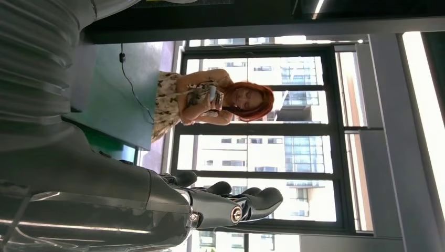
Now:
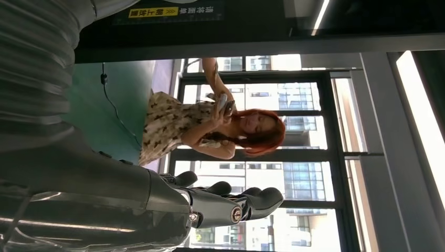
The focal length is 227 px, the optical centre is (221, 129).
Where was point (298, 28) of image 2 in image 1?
[300, 11]
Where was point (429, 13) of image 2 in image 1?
out of view
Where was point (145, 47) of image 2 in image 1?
[161, 30]
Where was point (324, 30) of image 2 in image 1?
[324, 14]
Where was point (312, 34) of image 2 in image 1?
[313, 18]
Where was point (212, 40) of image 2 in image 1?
[222, 23]
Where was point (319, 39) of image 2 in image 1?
[320, 22]
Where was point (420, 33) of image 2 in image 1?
[410, 18]
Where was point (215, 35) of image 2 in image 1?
[225, 18]
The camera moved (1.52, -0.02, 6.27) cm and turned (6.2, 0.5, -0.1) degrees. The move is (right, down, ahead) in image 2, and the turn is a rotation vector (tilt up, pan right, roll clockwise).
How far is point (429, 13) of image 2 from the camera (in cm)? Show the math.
Same point in image 1: out of view, so can't triangulate
Depth ≈ 36.4 cm
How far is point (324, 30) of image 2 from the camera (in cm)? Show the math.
Same point in image 1: (324, 14)
Lens distortion: small
Without the rotation = (324, 14) rotated by (-6.2, -0.5, 0.1) degrees = (317, 44)
Disparity in y = 44 − 30 = 14 px
Pixels from centre = 44 − 129 = -85 px
Depth = (focal length × move down − pixels from centre × move ahead) / disparity = (227 × (-0.02) − (-85) × 6.27) / 14 = (-4.54 − (-532.95)) / 14 = 528.41 / 14 = 37.7 cm
